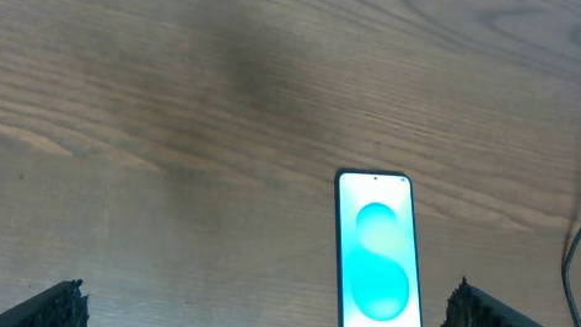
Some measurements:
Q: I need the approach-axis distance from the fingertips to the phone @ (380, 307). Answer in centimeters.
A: about 18.3 centimeters
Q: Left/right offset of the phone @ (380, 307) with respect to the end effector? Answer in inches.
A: right by 3.7 inches
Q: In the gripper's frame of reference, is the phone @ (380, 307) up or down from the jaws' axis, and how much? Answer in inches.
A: down by 7.4 inches
